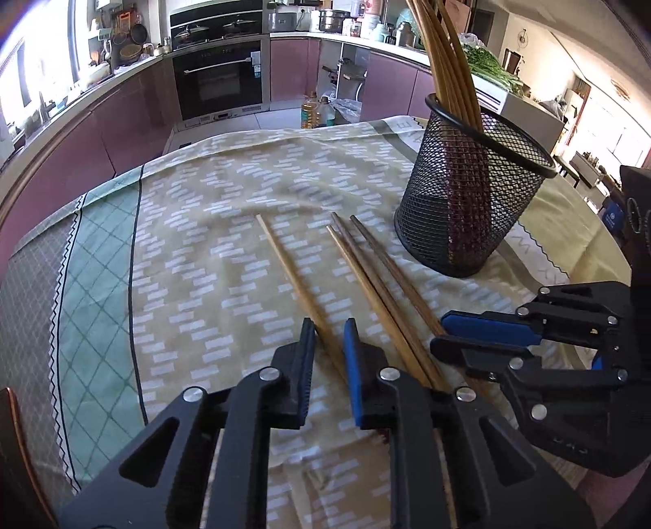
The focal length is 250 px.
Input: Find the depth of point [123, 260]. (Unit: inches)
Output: About 6 inches
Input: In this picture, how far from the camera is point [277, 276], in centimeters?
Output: About 15 centimeters
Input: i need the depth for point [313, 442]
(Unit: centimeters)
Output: About 10 centimeters
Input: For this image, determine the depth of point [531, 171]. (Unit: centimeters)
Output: About 8 centimeters
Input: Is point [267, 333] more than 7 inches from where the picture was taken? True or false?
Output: False
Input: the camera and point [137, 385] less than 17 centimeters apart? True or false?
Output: True
